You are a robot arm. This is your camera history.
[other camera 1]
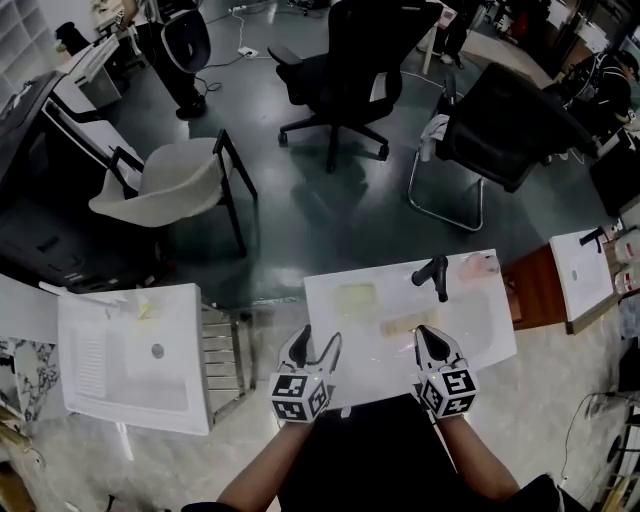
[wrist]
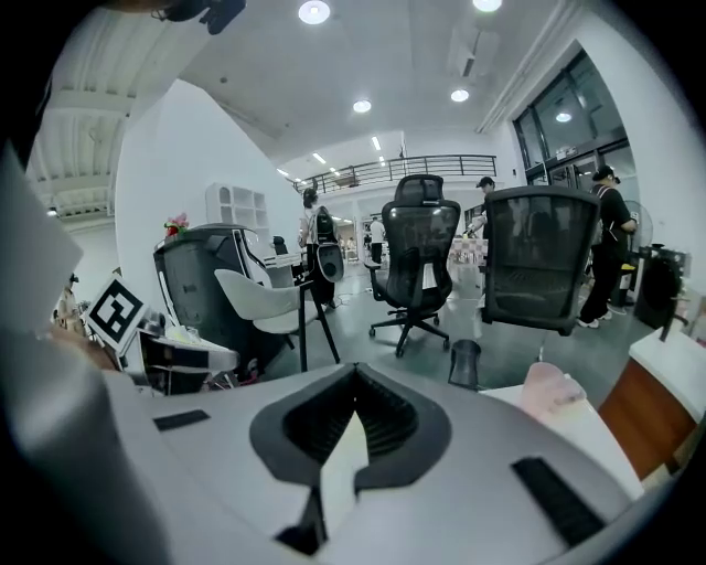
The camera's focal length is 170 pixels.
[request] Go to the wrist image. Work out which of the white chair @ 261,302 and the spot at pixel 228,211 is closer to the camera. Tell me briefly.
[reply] The white chair @ 261,302.
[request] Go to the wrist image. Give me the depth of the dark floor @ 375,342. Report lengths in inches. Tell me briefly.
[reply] 51.9 inches or so.
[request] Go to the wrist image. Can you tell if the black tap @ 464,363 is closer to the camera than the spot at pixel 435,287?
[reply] Yes
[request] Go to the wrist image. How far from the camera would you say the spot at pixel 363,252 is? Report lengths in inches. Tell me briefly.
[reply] About 219.9 inches from the camera.
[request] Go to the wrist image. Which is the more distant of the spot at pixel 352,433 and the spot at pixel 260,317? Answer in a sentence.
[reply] I'd go with the spot at pixel 260,317.
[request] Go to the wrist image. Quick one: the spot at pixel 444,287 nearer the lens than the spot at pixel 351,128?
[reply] Yes
